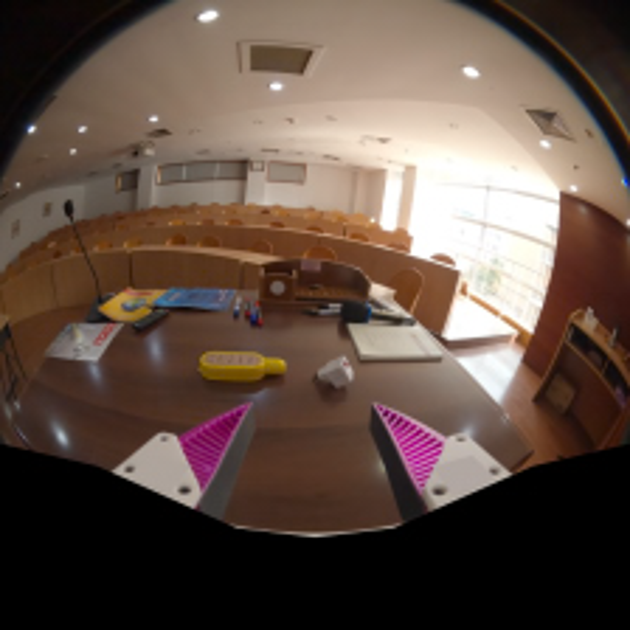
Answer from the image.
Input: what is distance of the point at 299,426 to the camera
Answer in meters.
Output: It's 0.39 m away.
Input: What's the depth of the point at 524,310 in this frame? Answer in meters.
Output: Maybe 3.03 m.
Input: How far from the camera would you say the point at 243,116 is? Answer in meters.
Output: The depth is 2.31 m.
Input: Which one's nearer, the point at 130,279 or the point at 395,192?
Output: The point at 130,279, by the look of it.
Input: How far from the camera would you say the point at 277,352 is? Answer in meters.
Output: About 0.59 m.
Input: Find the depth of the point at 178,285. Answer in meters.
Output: Its depth is about 2.42 m.
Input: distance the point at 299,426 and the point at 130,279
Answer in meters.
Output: Approximately 3.13 m.
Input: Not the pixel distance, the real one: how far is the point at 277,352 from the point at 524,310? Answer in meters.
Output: 4.40 m or so.
